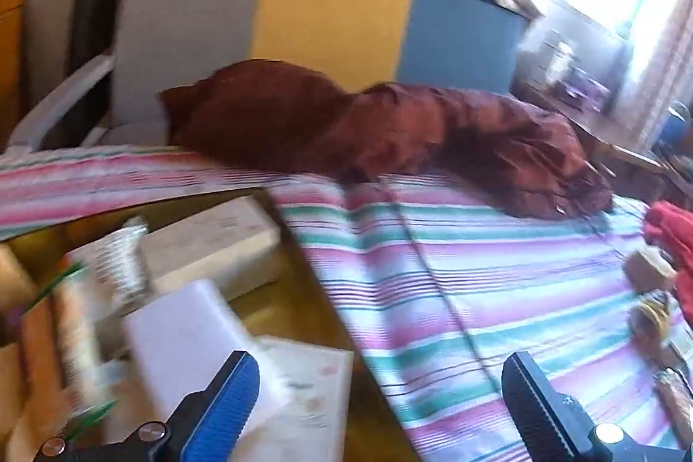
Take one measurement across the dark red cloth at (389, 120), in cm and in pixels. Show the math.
True size ≈ 11.5 cm
Opposite edges: (380, 177), (396, 82)
Size in the image = √((396 − 380)² + (177 − 82)²) = 96 px
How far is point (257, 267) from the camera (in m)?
0.26
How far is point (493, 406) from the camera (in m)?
0.26
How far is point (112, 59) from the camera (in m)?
0.68
